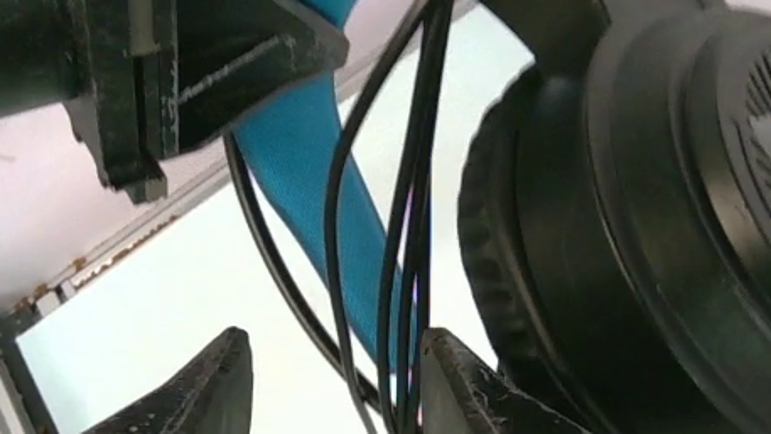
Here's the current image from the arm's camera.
[request] Which side of the image centre is crowded by the headphones at (734,254), left or right?
[reply] right
[request] If this picture were rotated 180 degrees, would the headphones at (734,254) end up to the right or left of the blue padding at (287,135)?
[reply] left
[request] If fog creeps into the image from the top edge, which of the blue padding at (287,135) or the headphones at (734,254) is swallowed first?
[reply] the blue padding
